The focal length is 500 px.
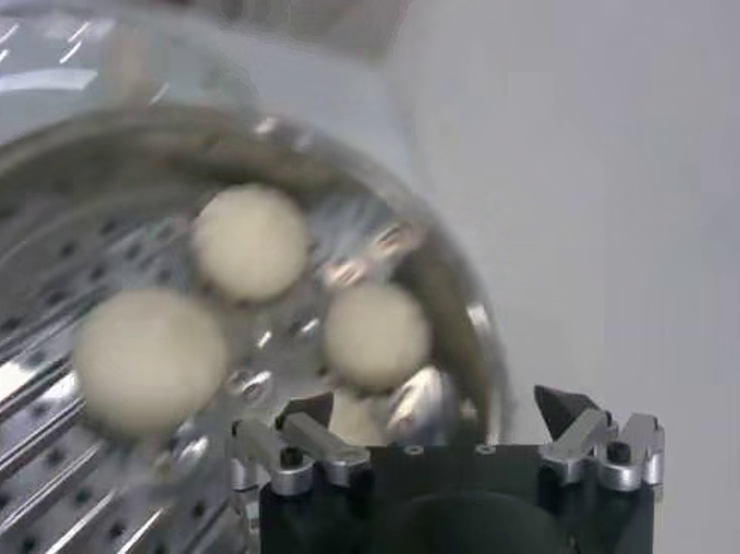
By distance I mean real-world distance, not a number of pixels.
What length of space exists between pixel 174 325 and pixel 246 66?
0.513 meters

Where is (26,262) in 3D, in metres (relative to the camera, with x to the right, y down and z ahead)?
(-0.194, -0.008, 0.298)

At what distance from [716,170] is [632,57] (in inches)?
5.59

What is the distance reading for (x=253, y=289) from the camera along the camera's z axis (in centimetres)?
33.4

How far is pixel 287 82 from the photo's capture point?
27.51 inches

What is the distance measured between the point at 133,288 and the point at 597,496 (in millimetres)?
279

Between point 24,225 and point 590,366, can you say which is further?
point 590,366

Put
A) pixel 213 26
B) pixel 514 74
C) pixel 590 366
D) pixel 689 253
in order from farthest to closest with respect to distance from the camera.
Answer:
1. pixel 213 26
2. pixel 514 74
3. pixel 590 366
4. pixel 689 253

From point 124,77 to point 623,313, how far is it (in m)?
0.593

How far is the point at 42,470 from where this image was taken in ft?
0.818

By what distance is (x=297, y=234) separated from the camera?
352 mm

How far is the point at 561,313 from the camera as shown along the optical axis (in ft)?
1.687

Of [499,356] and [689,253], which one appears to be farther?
[689,253]

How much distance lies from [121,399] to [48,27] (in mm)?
521

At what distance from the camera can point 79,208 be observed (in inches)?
12.72

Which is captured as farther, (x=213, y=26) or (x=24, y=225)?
(x=213, y=26)

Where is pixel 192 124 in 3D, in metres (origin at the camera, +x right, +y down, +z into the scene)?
(-0.109, -0.094, 0.319)

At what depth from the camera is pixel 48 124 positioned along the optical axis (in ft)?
0.880

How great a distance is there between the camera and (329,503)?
0.141 m

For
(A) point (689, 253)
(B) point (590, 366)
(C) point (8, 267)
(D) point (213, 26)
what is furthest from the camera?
(D) point (213, 26)

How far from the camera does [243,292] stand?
0.333m

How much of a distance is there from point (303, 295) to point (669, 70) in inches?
14.85

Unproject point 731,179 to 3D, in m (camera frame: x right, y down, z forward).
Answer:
(0.294, -0.079, 0.377)
